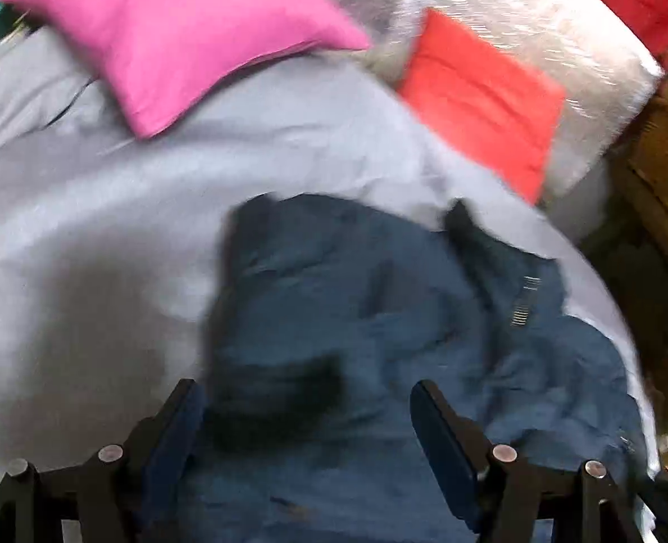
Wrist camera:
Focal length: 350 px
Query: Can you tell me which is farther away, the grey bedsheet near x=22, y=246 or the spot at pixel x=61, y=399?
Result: the grey bedsheet near x=22, y=246
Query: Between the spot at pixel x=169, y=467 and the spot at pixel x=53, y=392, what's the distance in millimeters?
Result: 108 mm
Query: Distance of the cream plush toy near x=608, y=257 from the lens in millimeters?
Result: not found
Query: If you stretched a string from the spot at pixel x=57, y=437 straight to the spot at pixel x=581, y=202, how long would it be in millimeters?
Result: 1228 mm
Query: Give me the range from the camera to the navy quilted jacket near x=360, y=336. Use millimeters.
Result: 166 mm
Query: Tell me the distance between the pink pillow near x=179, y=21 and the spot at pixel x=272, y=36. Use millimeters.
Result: 106 mm
